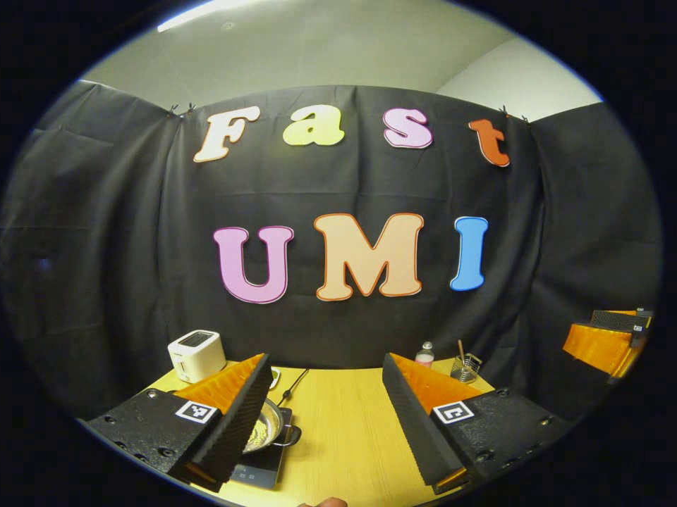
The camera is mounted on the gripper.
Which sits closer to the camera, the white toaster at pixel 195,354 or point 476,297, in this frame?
white toaster at pixel 195,354
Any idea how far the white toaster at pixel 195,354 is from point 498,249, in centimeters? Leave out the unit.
110.0
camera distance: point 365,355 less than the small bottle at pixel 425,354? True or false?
False
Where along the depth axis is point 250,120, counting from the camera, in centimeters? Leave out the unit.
70.4
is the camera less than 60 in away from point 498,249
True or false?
True
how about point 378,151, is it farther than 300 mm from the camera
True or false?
True
